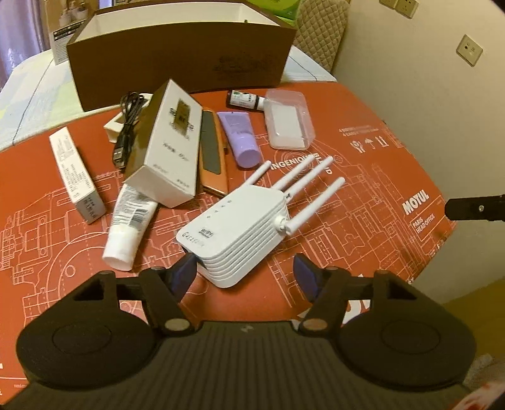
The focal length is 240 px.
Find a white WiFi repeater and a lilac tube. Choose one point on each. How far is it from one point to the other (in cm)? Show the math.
White WiFi repeater: at (230, 238), depth: about 16.0 cm
Lilac tube: at (237, 127), depth: about 28.1 cm
Gap in the image plane: about 11.7 cm
Depth gap = 28.1 - 16.0 = 12.1 cm
Distance = sqrt(gap in the image plane^2 + depth gap^2) = sqrt(11.7^2 + 12.1^2) = 16.8 cm
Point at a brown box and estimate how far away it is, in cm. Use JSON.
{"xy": [216, 44], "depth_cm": 28.3}
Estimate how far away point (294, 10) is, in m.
0.44
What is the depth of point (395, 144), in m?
0.38
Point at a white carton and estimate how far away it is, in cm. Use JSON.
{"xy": [81, 190], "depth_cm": 17.6}
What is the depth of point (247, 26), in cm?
27.0
